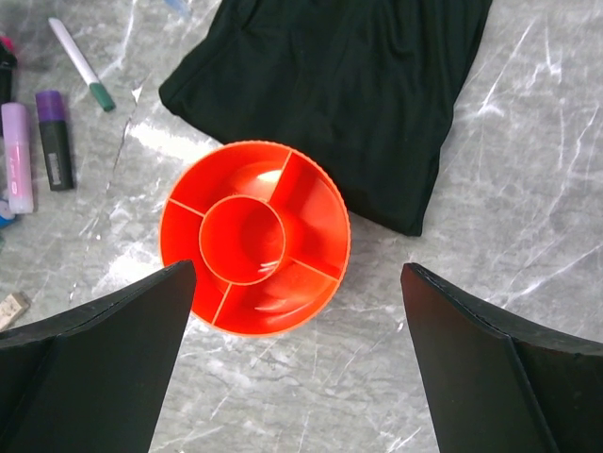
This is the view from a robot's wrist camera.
From the TCP, which is closer: the round orange plastic tub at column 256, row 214 or the pink marker at column 15, row 125?
[a] the pink marker [b] the round orange plastic tub
Answer: [b]
How far away from the fingertips is the green cap?
[a] 23.5 centimeters [b] 36.0 centimeters [c] 15.3 centimeters
Answer: [b]
